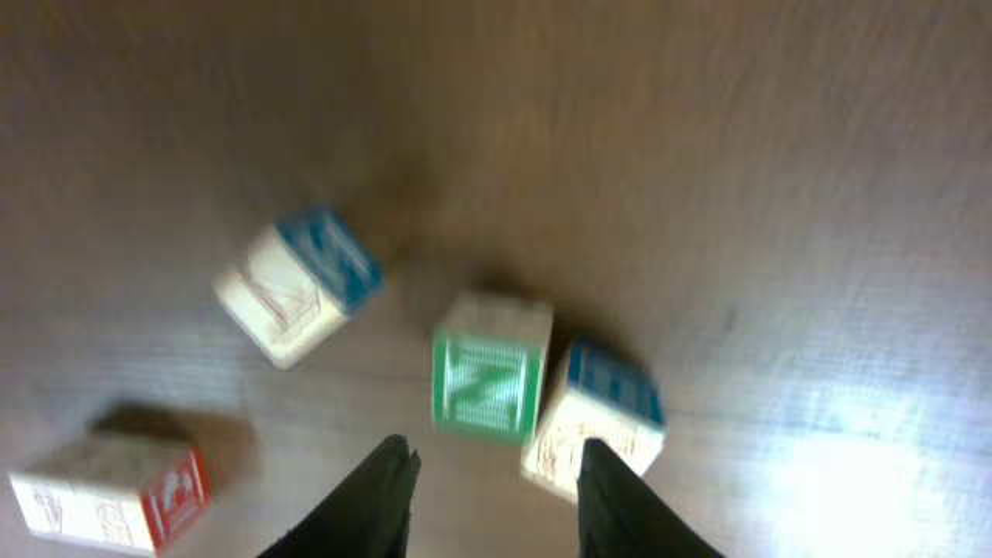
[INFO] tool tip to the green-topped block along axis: 5.1 cm
